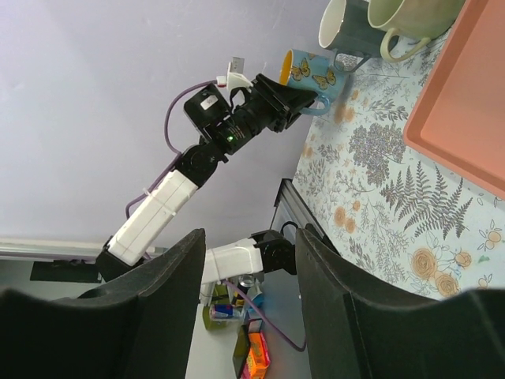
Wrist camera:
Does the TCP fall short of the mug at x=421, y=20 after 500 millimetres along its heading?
No.
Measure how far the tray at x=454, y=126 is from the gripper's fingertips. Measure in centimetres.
Close to 34 centimetres.
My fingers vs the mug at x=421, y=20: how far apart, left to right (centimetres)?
Approximately 22 centimetres right.
